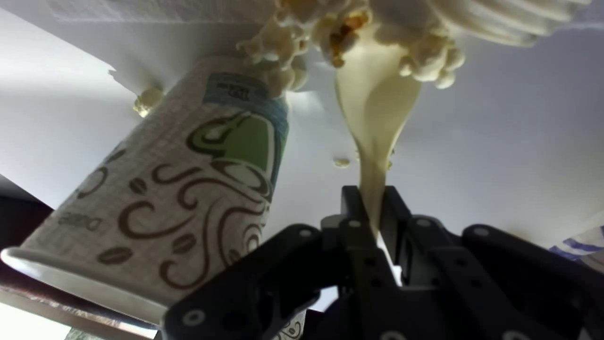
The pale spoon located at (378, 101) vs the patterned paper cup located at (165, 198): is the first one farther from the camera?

yep

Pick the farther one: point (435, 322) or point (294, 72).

point (294, 72)

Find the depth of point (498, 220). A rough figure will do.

22 centimetres

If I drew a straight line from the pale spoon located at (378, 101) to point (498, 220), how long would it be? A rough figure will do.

13 centimetres

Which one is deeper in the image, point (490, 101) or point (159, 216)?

point (490, 101)

